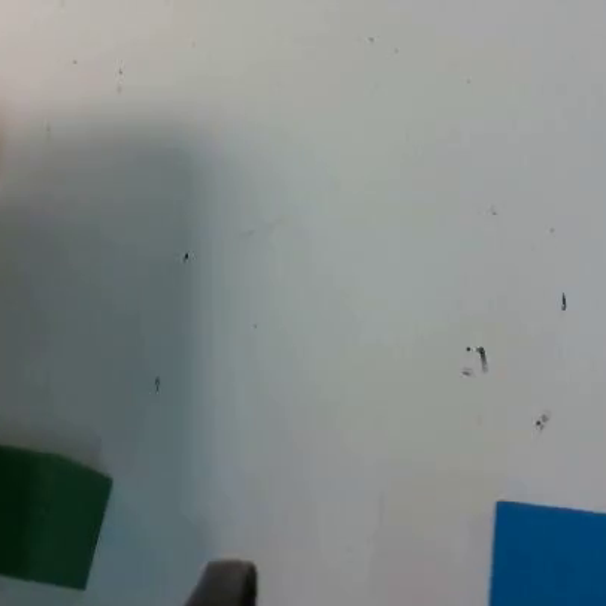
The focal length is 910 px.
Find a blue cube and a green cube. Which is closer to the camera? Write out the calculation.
Blue cube: pixel (566, 603), depth: about 30.1 cm
Green cube: pixel (18, 514), depth: about 35.5 cm
Depths: 30.1 < 35.5
Answer: blue cube
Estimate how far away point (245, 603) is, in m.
0.102
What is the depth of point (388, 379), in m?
0.391
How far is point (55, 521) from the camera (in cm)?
35.9
